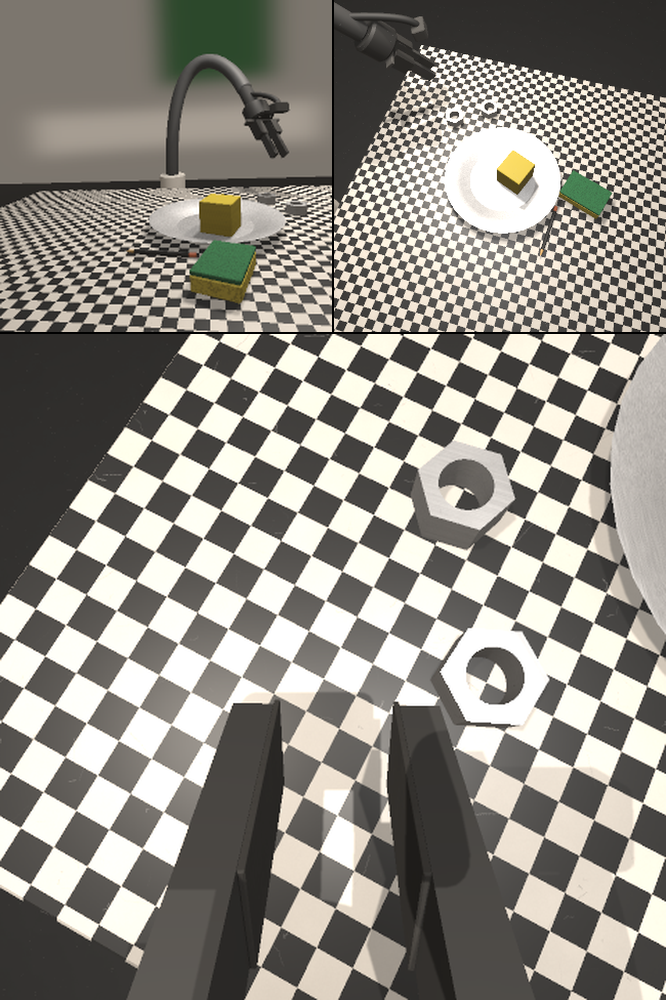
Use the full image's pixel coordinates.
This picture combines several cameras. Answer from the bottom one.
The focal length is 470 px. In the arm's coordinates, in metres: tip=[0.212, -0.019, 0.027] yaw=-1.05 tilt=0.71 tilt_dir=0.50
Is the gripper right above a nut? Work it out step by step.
Nut: at (514, 670)
Where the gripper would land if it went straight down: (333, 751)
Offset right in the picture ≈ 0.076 m
Offset up in the picture ≈ 0.035 m
Picture right, in the arm's axes = (cos(yaw), sin(yaw)) = (cos(-1.05), sin(-1.05)) = (0.498, -0.867)
Picture up, in the arm's axes = (-sin(yaw), cos(yaw)) = (0.867, 0.498)
Move = offset right × picture right + offset up × picture up = 0.076 × (0.498, -0.867) + 0.035 × (0.867, 0.498) = (0.068, -0.048) m
Goal = tip + move = (0.212, -0.019) + (0.068, -0.048) = (0.280, -0.067) m
Length of the move = √(0.068² + (-0.048)²) = 0.083 m
Lined up (within 0.02 m)? 0.083 ≥ 0.02, so no
